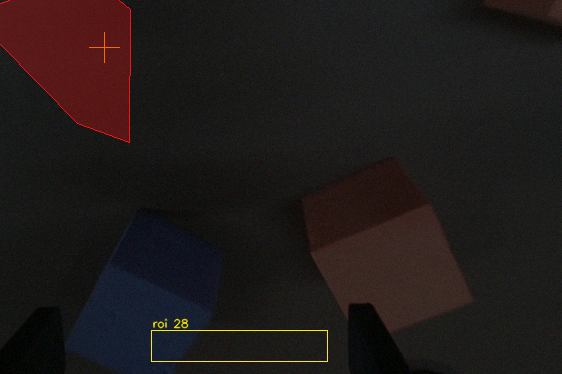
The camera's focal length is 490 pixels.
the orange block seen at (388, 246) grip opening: 2.4 in.
